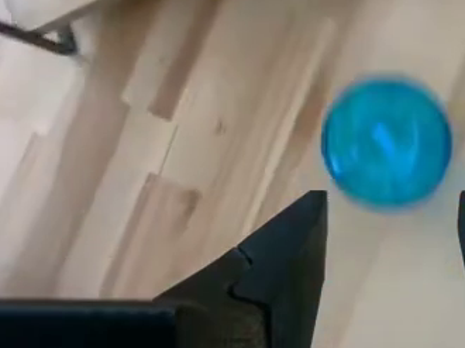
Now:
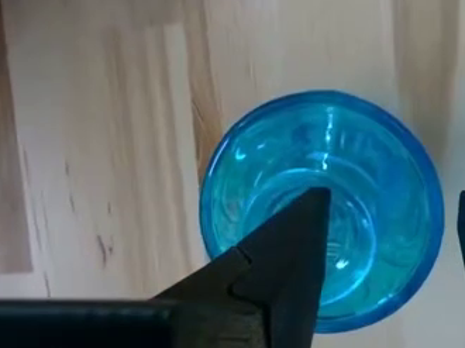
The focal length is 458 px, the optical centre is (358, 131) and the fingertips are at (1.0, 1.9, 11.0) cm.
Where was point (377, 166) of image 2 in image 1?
[416, 134]
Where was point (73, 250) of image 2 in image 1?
[202, 118]
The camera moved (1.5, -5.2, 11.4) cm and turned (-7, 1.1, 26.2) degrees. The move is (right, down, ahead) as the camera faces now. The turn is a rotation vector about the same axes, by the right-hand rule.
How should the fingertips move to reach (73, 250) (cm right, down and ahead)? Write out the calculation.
In image 1: (202, 118)
Lens distortion: small
Corrected for the turn = (202, 118) rotated by (7, -1.1, -26.2) degrees = (190, 136)
Shift in x = 190 - 73 = 117 px
Pixels from centre = 190 - 358 = -168 px
Depth = (focal length * move right - pixels from centre * move ahead) / shift = (458 * 1.5 - (-168) * 11.4) / 117 = (687 - (-1915.2)) / 117 = 2602.2 / 117 = 22.2 cm
Right of the camera = (x - centre x) * depth / focal length = (73 - 358) * 22.2 / 458 = -13.8 cm
Down from the camera = (y - centre y) * depth / focal length = (250 - 131) * 22.2 / 458 = 5.8 cm
From the fingertips = (right, down, depth) - fingertips = (-13.8, 5.8, 22.2) - (1.0, 1.9, 11.0) = (-14.8, 3.9, 11.2) cm
Is that point where the fingertips would close? no
